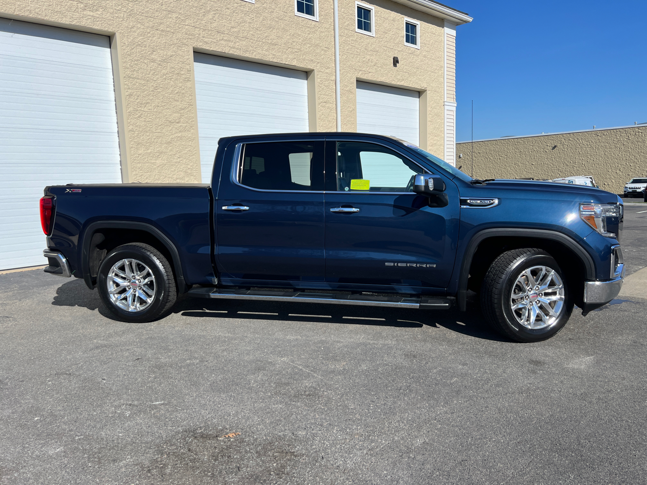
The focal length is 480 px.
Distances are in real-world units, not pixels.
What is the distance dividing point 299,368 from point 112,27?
8513 millimetres

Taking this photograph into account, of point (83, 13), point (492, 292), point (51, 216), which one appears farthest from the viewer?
point (83, 13)

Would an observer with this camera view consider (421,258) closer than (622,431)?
No

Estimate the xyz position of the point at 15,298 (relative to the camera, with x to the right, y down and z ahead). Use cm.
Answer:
(-413, 76, 644)

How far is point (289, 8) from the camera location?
12.2 metres

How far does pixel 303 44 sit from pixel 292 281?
31.4 ft

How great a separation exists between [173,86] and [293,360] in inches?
322

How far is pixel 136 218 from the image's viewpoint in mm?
4953

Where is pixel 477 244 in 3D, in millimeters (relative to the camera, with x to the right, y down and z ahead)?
(1369, 16, 4273)

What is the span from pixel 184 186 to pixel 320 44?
31.1 feet

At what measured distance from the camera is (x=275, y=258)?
15.5ft

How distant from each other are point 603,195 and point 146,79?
8827mm

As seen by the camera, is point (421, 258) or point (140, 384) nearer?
point (140, 384)

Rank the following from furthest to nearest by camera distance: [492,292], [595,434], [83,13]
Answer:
1. [83,13]
2. [492,292]
3. [595,434]

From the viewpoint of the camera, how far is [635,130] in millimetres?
37250

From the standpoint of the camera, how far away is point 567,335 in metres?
4.51

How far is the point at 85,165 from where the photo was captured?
9.48m

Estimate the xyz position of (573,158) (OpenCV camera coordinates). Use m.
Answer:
(21.01, -7.06, 40.41)

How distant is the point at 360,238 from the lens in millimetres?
4508

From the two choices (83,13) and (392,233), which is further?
(83,13)

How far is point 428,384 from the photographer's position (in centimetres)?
350

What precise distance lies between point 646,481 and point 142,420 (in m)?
2.82

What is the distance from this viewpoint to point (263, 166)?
16.0ft
